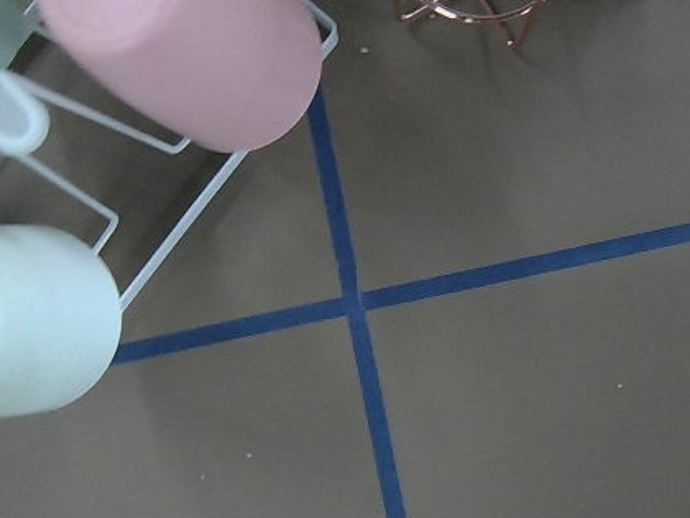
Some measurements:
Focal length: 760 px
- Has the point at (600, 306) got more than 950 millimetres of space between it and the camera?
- No
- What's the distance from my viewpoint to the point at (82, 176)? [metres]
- About 0.412 metres
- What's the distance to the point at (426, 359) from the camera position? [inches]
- About 15.5 inches
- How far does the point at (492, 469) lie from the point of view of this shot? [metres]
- About 0.389 metres
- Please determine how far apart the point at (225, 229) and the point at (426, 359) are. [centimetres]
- About 12.5 centimetres
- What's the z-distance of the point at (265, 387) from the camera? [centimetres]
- About 40.0 centimetres
